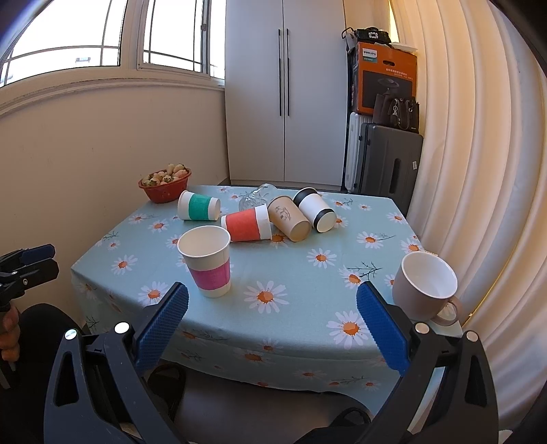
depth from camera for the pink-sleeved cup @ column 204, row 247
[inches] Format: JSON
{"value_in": 11.4}
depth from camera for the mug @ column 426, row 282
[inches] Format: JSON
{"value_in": 10.3}
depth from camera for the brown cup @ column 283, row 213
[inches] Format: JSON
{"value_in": 16.4}
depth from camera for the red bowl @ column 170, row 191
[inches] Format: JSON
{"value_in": 22.7}
